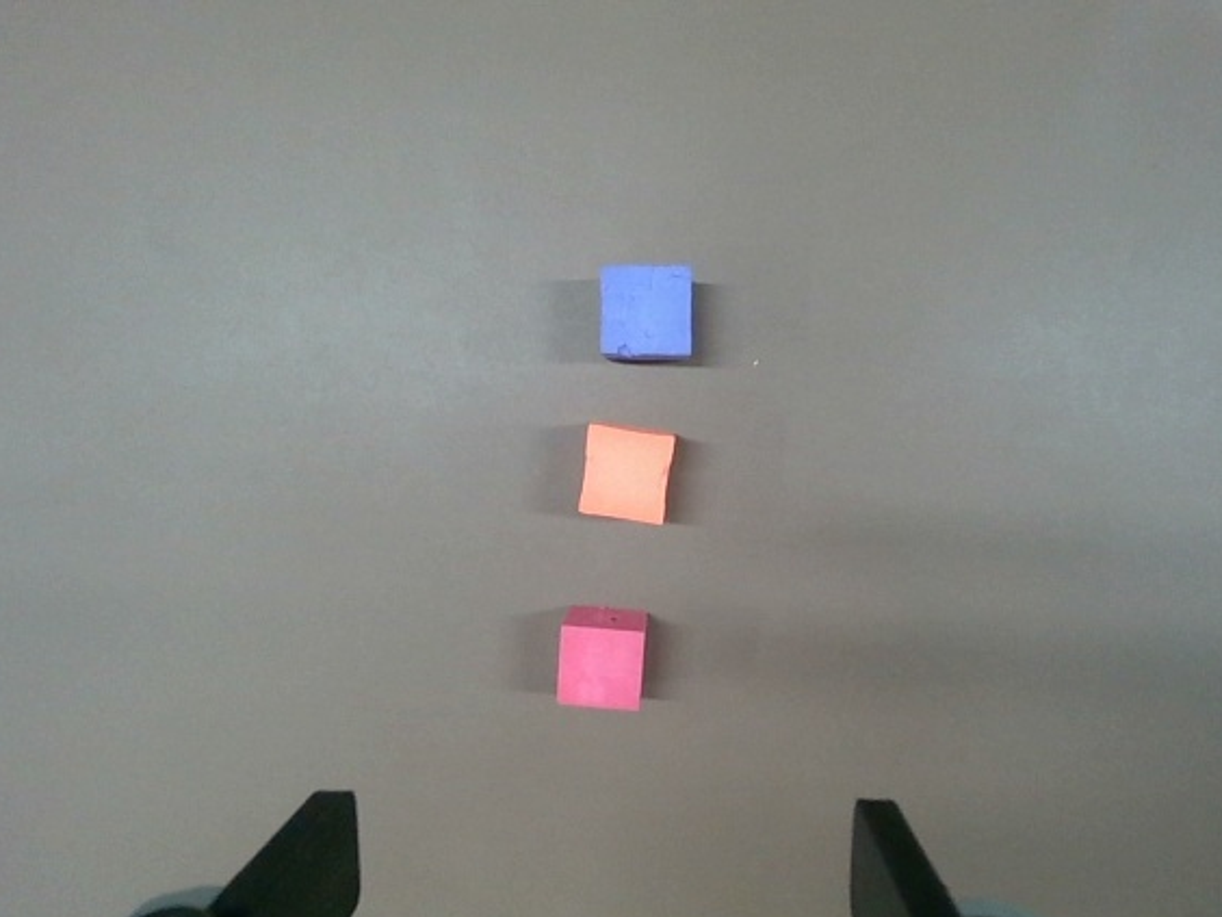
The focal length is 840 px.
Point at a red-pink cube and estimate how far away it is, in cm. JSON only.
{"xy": [601, 638], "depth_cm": 60.0}
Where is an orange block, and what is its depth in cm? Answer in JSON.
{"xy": [625, 456], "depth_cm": 59.0}
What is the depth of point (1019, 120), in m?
0.601
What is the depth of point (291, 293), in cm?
61.8
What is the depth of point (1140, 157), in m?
0.605
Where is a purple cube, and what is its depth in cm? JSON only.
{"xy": [644, 298], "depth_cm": 56.2}
